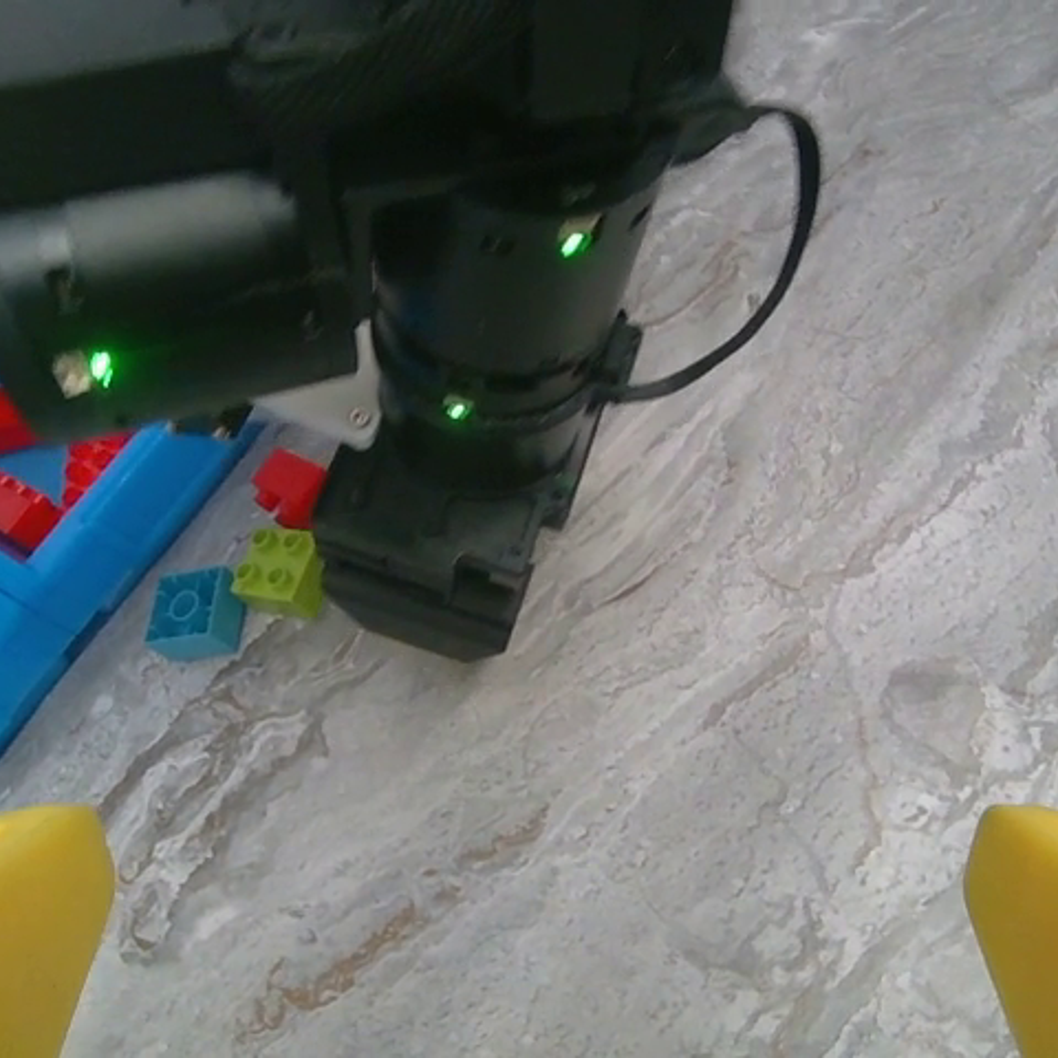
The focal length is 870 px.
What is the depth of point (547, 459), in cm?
23.2
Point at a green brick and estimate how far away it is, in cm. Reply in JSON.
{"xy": [278, 574], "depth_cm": 34.9}
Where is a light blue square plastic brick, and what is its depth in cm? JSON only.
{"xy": [195, 622], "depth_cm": 35.2}
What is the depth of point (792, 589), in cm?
30.0
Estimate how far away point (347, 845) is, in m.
0.303
